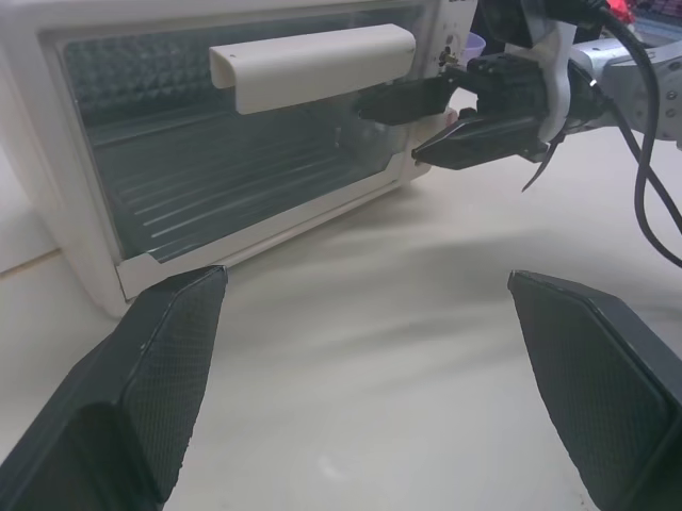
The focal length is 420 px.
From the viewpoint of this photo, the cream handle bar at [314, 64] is 8.0 inches away.
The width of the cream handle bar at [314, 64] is 1.2 inches.
